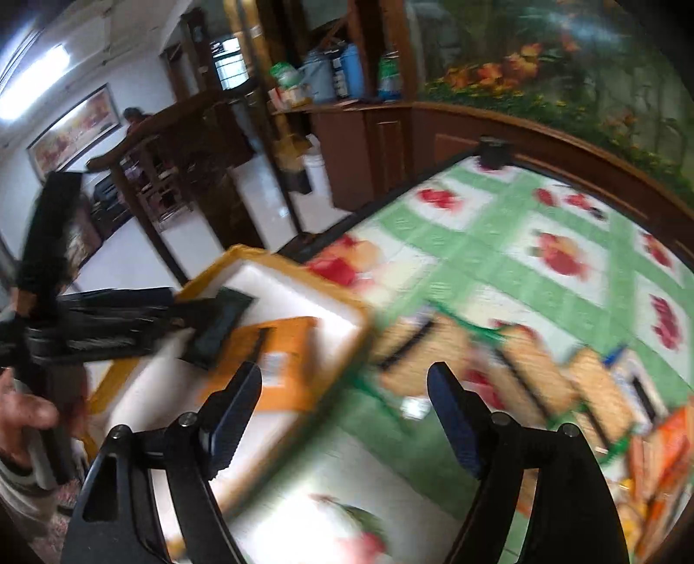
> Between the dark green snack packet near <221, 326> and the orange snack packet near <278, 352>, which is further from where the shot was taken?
The dark green snack packet.
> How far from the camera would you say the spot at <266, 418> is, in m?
Roughly 0.19 metres.
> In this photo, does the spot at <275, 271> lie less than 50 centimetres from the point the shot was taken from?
Yes.
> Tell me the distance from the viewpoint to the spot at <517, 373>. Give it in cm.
Roughly 15 centimetres.
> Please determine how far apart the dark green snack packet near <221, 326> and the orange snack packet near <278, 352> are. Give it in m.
Roughly 0.09 metres.
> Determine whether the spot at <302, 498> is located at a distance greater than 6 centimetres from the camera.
Yes.
